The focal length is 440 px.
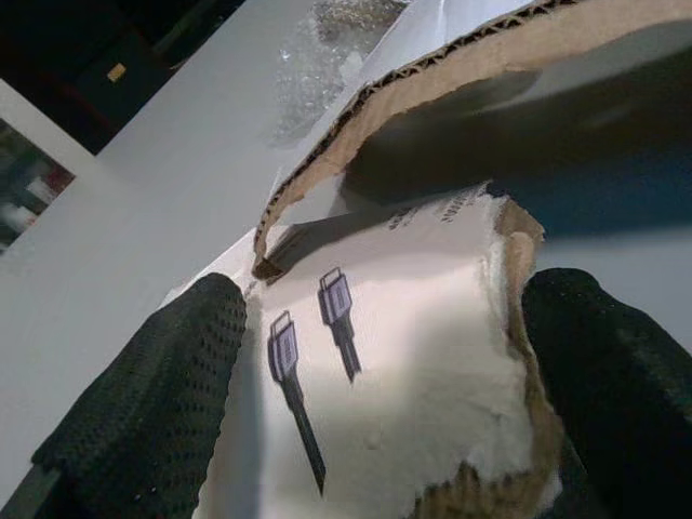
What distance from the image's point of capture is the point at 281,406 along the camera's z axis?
0.093 metres

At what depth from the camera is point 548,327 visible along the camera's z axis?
8.2 centimetres

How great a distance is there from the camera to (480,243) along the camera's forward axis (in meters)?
0.086

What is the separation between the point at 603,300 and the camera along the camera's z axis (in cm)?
7.3

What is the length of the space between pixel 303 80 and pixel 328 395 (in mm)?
230

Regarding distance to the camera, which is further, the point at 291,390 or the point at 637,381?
the point at 291,390

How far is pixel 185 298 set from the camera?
8.7 cm

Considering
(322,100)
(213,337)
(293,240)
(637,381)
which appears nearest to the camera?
(637,381)

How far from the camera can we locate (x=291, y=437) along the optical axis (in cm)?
8.8

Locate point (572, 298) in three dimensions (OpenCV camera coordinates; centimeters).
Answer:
(4.0, 0.6, 7.7)

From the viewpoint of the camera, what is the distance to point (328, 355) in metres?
0.094

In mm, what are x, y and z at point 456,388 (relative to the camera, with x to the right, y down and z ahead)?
(18, 21, 73)

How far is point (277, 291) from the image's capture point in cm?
11.7

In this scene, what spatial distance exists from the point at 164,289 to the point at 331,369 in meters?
0.186

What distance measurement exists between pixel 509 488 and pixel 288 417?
45 millimetres

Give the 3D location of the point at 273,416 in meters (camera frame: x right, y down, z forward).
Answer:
(-0.016, 0.033, 0.092)

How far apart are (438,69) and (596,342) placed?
0.061m

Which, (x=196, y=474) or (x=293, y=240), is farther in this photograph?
(x=293, y=240)

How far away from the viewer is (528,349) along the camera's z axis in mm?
75

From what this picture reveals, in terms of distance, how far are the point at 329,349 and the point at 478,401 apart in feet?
0.115

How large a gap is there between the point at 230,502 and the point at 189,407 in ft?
0.092

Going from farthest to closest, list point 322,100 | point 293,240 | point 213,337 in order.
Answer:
point 322,100 > point 293,240 > point 213,337

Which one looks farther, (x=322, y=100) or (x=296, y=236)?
(x=322, y=100)
